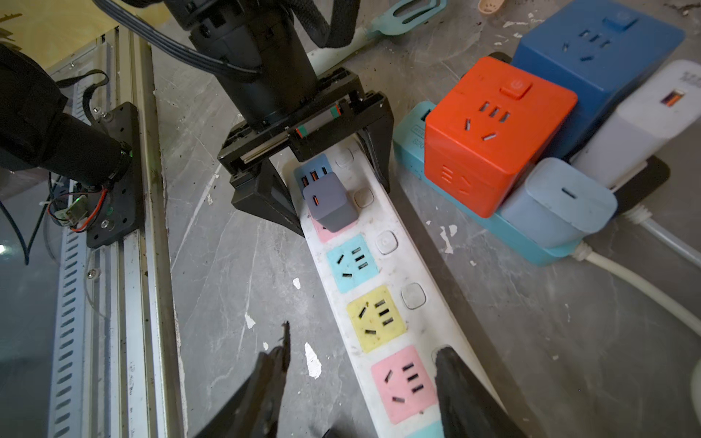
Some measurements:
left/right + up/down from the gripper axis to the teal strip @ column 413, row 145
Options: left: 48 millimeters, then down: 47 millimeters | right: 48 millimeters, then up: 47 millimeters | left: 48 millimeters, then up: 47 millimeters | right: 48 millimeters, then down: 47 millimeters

right: 48 millimeters, then up: 47 millimeters

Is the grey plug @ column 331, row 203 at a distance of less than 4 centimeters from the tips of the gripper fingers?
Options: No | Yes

No

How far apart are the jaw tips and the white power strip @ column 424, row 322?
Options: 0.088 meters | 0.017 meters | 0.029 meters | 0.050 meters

0.088 meters

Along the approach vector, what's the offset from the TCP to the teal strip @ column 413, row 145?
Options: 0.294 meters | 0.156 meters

0.156 meters

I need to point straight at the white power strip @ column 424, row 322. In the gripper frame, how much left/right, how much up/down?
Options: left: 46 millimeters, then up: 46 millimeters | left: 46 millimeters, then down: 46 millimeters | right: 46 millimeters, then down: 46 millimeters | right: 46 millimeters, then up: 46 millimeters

right: 46 millimeters, then down: 46 millimeters

